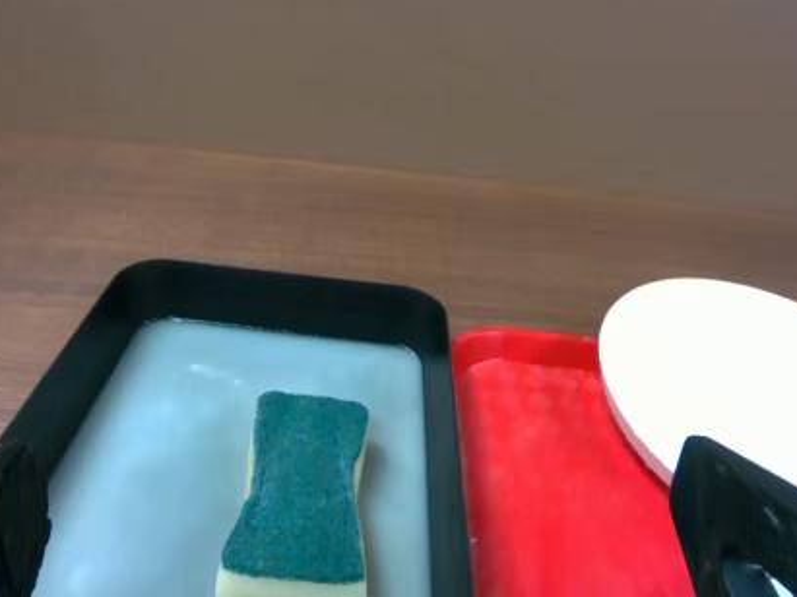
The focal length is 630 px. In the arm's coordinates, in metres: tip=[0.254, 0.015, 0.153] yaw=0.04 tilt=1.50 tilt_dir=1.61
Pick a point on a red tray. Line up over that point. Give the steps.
Red tray: pixel (567, 501)
Going straight down, the gripper lands: below the picture
Error right in the picture: about 0.115 m
Error up in the picture: about 0.132 m
Picture right, in the arm's axes = (cos(yaw), sin(yaw)) = (cos(0.04), sin(0.04)) = (0.999, 0.040)
Picture up, in the arm's axes = (-sin(yaw), cos(yaw)) = (-0.040, 0.999)
Move = error right * picture right + error up * picture up = 0.115 * (0.999, 0.040) + 0.132 * (-0.040, 0.999) = (0.110, 0.136) m
Goal = tip + move = (0.254, 0.015) + (0.110, 0.136) = (0.364, 0.151) m
Distance to move = sqrt(0.110^2 + 0.136^2) = 0.175 m
Lined up already (within 0.02 m)? 0.175 >= 0.02, so no
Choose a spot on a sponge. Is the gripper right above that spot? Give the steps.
Sponge: pixel (291, 555)
Going straight down, the gripper lands: below the picture
Error right in the picture: about -0.011 m
Error up in the picture: about 0.077 m
Picture right, in the arm's axes = (cos(yaw), sin(yaw)) = (cos(0.04), sin(0.04)) = (0.999, 0.040)
Picture up, in the arm's axes = (-sin(yaw), cos(yaw)) = (-0.040, 0.999)
Move = error right * picture right + error up * picture up = -0.011 * (0.999, 0.040) + 0.077 * (-0.040, 0.999) = (-0.014, 0.076) m
Goal = tip + move = (0.254, 0.015) + (-0.014, 0.076) = (0.240, 0.091) m
Distance to move = sqrt((-0.014)^2 + 0.076^2) = 0.077 m
Lined up (within 0.02 m)? 0.077 >= 0.02, so no
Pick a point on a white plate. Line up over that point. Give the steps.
White plate: pixel (735, 367)
Going straight down, the gripper lands: below the picture
Error right in the picture: about 0.241 m
Error up in the picture: about 0.227 m
Picture right, in the arm's axes = (cos(yaw), sin(yaw)) = (cos(0.04), sin(0.04)) = (0.999, 0.040)
Picture up, in the arm's axes = (-sin(yaw), cos(yaw)) = (-0.040, 0.999)
Move = error right * picture right + error up * picture up = 0.241 * (0.999, 0.040) + 0.227 * (-0.040, 0.999) = (0.232, 0.236) m
Goal = tip + move = (0.254, 0.015) + (0.232, 0.236) = (0.486, 0.251) m
Distance to move = sqrt(0.232^2 + 0.236^2) = 0.331 m
Lined up already (within 0.02 m)? 0.331 >= 0.02, so no
